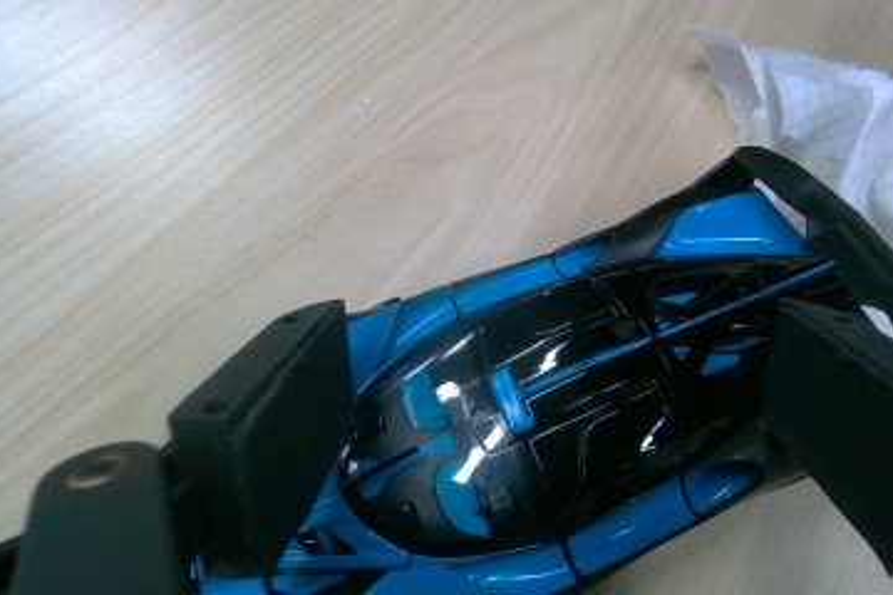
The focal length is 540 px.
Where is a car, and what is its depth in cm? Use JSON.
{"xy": [559, 435], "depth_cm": 8.6}
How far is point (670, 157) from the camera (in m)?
0.169
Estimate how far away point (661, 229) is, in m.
0.121
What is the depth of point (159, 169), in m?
0.156
